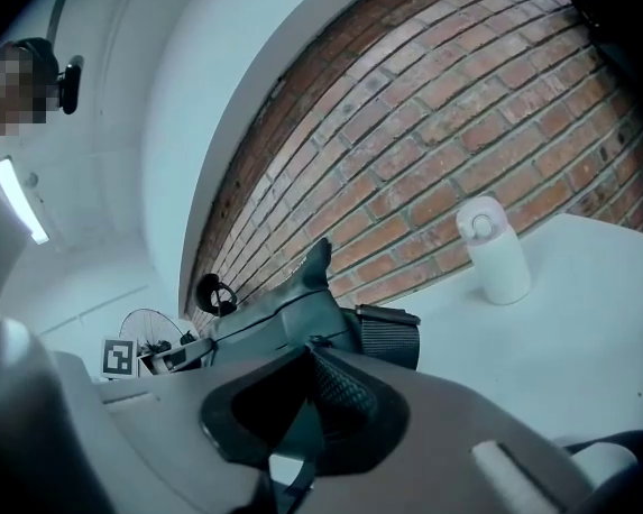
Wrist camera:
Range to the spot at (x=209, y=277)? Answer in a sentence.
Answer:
The spot at (x=209, y=277) has a depth from the camera of 62.4 cm.
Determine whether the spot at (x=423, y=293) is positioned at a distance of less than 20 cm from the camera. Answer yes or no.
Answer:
no
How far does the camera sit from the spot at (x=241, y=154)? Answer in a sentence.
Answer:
The distance between the camera and the spot at (x=241, y=154) comes out to 53.9 cm.
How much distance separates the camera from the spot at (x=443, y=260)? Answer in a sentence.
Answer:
The spot at (x=443, y=260) lies at roughly 32.1 cm from the camera.
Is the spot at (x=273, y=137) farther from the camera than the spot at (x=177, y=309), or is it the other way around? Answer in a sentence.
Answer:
When the spot at (x=273, y=137) and the spot at (x=177, y=309) are compared by camera distance, the farther is the spot at (x=177, y=309).
